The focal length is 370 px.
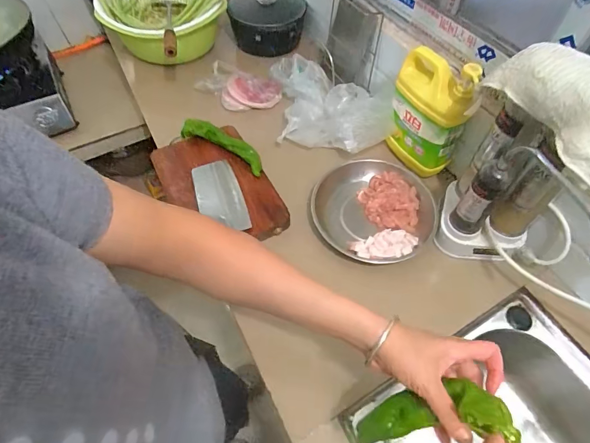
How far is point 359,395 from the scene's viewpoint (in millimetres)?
531

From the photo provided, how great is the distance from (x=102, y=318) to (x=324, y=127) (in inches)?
24.39

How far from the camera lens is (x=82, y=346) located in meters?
0.212

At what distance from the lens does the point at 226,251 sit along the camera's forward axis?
385 mm

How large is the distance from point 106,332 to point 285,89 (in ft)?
2.420

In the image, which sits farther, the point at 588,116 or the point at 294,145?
the point at 294,145

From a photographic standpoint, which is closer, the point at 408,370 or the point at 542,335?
the point at 408,370

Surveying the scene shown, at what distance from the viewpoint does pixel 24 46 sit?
104.8 cm

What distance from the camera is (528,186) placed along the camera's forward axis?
506 millimetres

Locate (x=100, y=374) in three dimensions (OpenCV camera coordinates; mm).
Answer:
(-108, 84, 218)

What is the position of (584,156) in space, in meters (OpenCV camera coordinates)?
(0.321, -0.072, 0.385)

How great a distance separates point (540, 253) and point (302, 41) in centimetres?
73.4

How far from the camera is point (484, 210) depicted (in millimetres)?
545

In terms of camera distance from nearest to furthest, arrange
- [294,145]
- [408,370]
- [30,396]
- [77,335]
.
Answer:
[30,396], [77,335], [408,370], [294,145]

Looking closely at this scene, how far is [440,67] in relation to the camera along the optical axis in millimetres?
584

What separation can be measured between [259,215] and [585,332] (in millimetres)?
562

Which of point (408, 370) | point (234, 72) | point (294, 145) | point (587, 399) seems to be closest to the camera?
point (408, 370)

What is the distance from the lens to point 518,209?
0.536 metres

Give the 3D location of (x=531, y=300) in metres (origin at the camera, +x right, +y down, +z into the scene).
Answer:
(0.397, 0.130, 0.608)

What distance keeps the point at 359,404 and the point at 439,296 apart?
0.237 meters

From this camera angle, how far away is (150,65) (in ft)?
3.178

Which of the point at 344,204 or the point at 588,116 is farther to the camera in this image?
the point at 344,204

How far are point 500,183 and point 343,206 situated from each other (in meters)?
0.290
